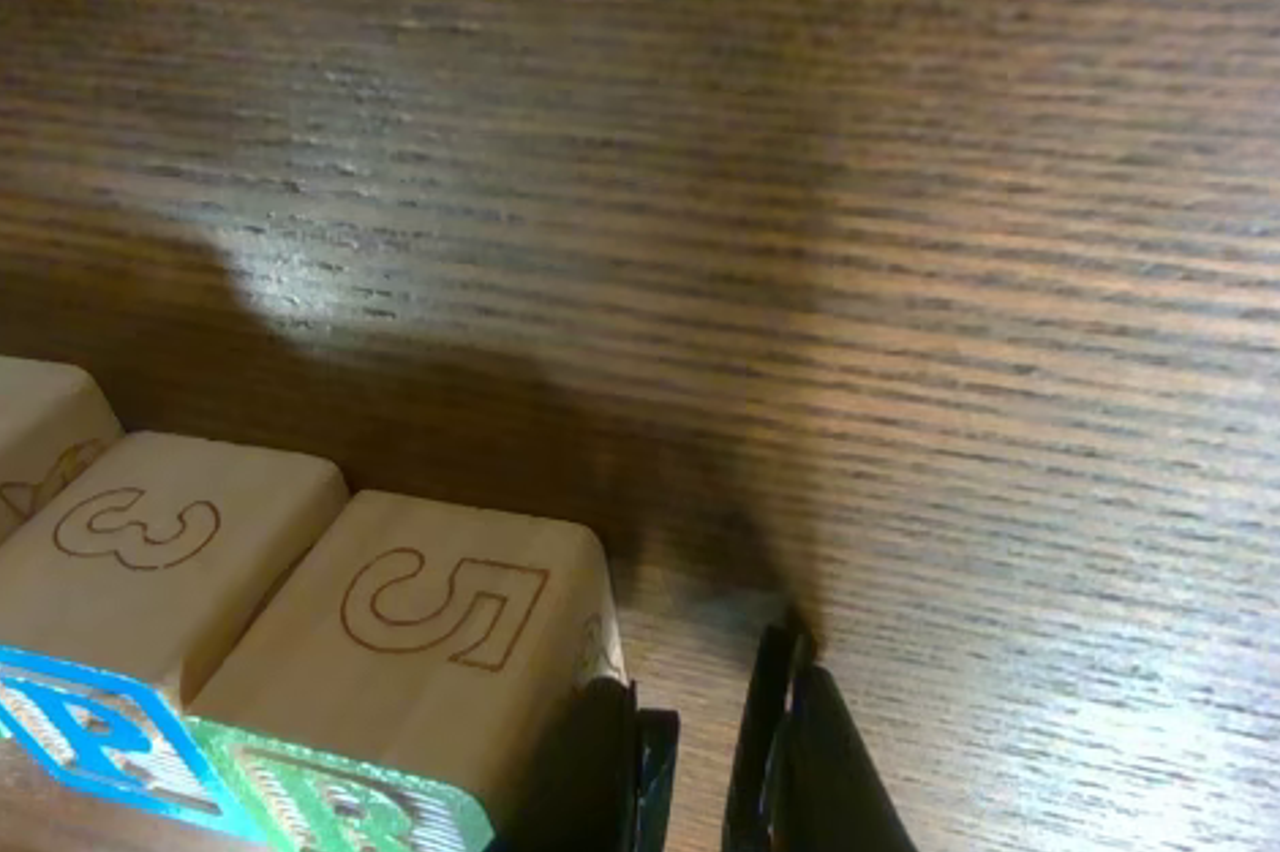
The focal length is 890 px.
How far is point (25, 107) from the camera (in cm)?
8.0
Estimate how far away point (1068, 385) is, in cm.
6.8
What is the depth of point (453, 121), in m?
0.07
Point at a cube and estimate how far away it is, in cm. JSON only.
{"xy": [93, 621], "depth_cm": 8.0}
